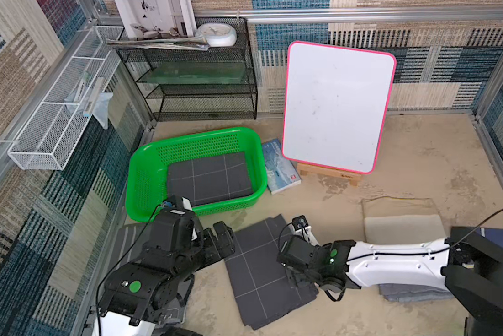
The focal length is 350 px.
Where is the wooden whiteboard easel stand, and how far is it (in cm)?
(354, 178), 99.9 cm
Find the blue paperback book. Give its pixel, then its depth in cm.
(283, 175), 104.6 cm
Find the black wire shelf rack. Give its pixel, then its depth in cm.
(217, 82), 95.3 cm
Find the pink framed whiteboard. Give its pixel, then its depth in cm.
(320, 110), 95.6 cm
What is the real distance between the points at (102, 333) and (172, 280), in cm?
10.1
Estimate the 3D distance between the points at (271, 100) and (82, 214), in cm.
65.4
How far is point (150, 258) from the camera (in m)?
0.527
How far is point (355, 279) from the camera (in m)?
0.589
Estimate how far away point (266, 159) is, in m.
1.088
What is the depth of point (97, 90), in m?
0.805
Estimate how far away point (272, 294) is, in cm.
83.9
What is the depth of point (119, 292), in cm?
47.0
